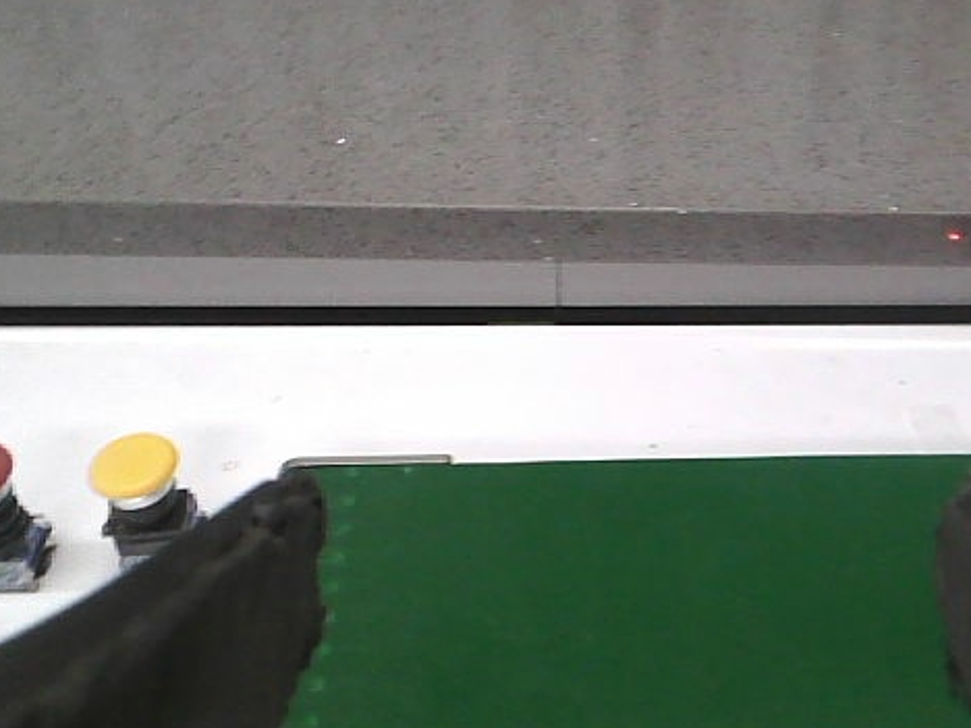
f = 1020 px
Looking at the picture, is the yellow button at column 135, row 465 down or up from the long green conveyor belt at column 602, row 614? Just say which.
Up.
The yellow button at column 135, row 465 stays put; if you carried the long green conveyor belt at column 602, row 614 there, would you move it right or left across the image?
Left.
